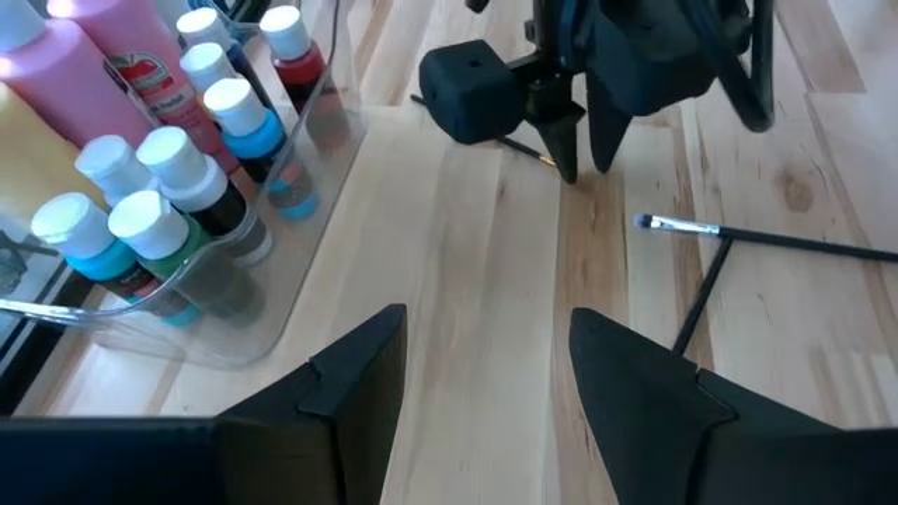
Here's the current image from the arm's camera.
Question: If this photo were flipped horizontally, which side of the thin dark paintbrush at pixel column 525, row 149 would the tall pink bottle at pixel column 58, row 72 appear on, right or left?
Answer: right

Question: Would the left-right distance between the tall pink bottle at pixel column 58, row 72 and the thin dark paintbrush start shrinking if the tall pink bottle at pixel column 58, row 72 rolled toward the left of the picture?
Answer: no

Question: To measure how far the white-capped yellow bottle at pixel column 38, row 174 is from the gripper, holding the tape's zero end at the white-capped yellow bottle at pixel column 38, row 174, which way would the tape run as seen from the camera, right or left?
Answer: right

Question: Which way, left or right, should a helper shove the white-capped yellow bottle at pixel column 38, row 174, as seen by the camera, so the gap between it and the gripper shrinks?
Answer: right

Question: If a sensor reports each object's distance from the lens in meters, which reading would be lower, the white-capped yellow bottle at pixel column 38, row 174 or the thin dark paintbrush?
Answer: the white-capped yellow bottle

